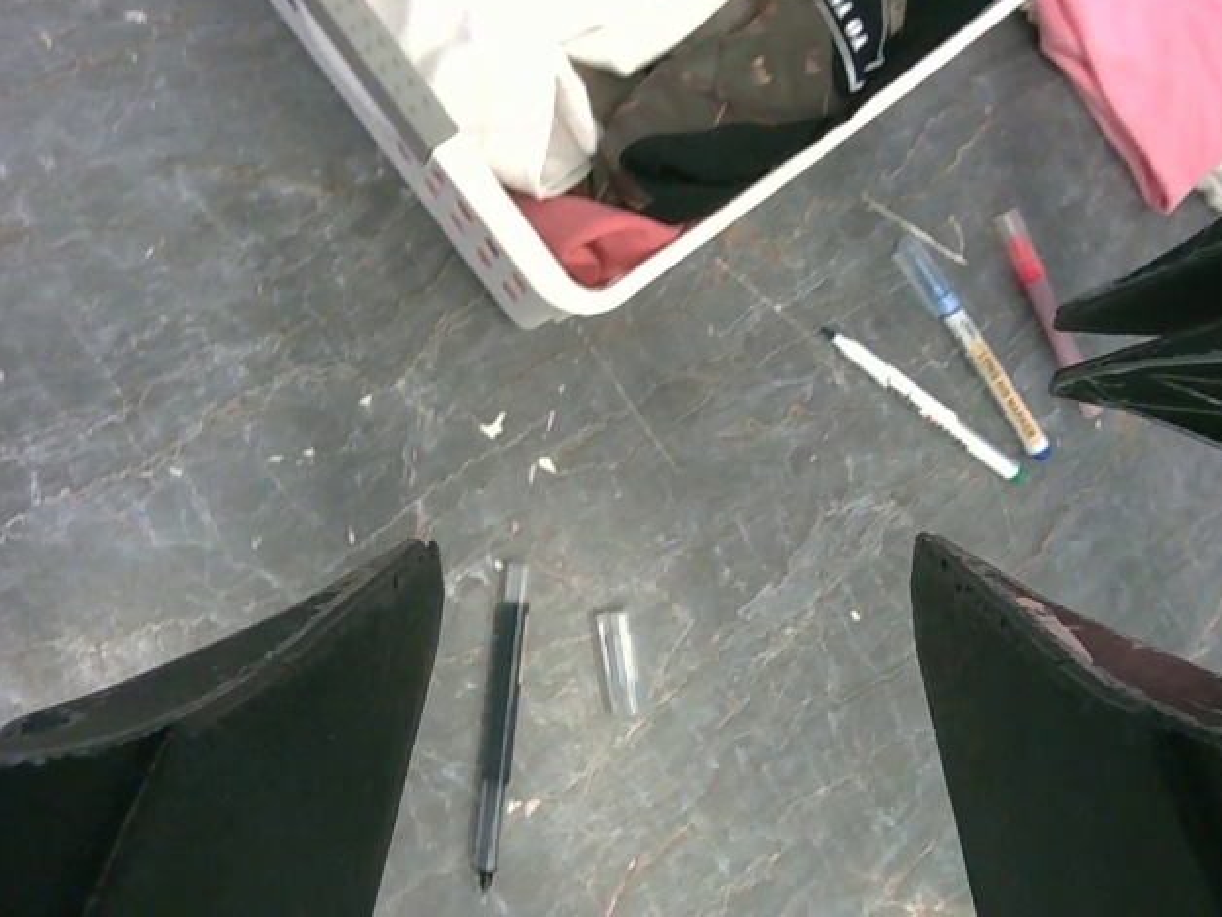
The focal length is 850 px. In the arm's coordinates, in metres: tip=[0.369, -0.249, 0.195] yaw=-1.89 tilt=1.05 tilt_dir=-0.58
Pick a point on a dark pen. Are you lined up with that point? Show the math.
Dark pen: pixel (514, 612)
Spot straight below the gripper: (474, 552)
Offset right in the image: about 0.014 m
Offset up in the image: about -0.022 m
Image right, in the arm's axes = (cos(yaw), sin(yaw)) = (cos(-1.89), sin(-1.89)) = (-0.314, -0.949)
Image up, in the arm's axes = (-sin(yaw), cos(yaw)) = (0.949, -0.314)
Move = offset right * image right + offset up * image up = 0.014 * (-0.314, -0.949) + (-0.022) * (0.949, -0.314) = (-0.025, -0.006) m
Target = tip + move = (0.369, -0.249) + (-0.025, -0.006) = (0.344, -0.255) m
Distance to move = sqrt((-0.025)^2 + (-0.006)^2) = 0.026 m
Lined up (within 0.02 m)? 0.026 >= 0.02, so no
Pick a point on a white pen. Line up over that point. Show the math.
White pen: pixel (852, 349)
Spot straight below the gripper: (474, 552)
Offset right in the image: about 0.167 m
Offset up in the image: about 0.091 m
Image right, in the arm's axes = (cos(yaw), sin(yaw)) = (cos(-1.89), sin(-1.89)) = (-0.314, -0.949)
Image up, in the arm's axes = (-sin(yaw), cos(yaw)) = (0.949, -0.314)
Move = offset right * image right + offset up * image up = 0.167 * (-0.314, -0.949) + 0.091 * (0.949, -0.314) = (0.034, -0.187) m
Target = tip + move = (0.369, -0.249) + (0.034, -0.187) = (0.403, -0.436) m
Distance to move = sqrt(0.034^2 + (-0.187)^2) = 0.190 m
Lined up before the move (within 0.02 m)? 0.190 >= 0.02, so no
